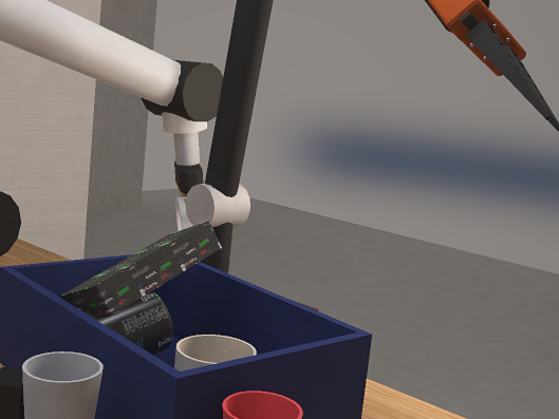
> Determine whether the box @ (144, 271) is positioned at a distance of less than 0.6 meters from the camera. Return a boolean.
False
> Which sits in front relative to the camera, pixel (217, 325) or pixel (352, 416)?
Pixel (352, 416)
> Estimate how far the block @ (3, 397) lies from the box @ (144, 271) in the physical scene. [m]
About 0.194 meters
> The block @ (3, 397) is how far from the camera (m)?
About 0.797 meters
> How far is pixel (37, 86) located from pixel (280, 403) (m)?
About 1.444 meters
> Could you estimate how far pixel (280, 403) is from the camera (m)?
About 0.710 meters
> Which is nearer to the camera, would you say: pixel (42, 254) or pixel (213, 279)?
Pixel (213, 279)
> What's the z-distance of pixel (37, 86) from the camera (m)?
About 1.921 meters
